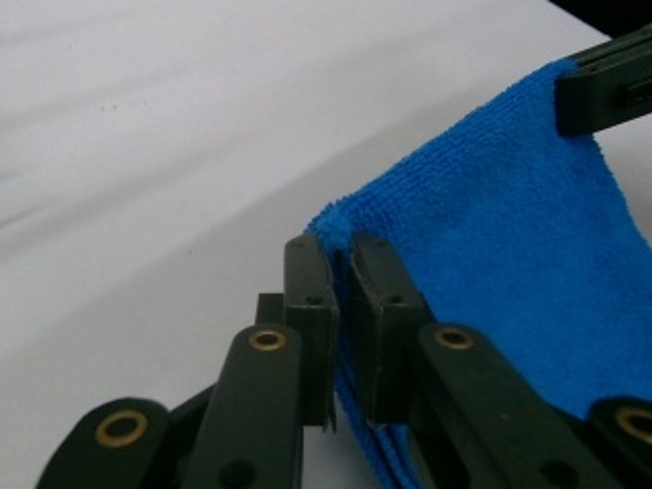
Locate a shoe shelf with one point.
There isn't a shoe shelf in this view.

Depth estimate for the towel near <508, 235>, please. Report lengths in centimeters.
16.3 cm

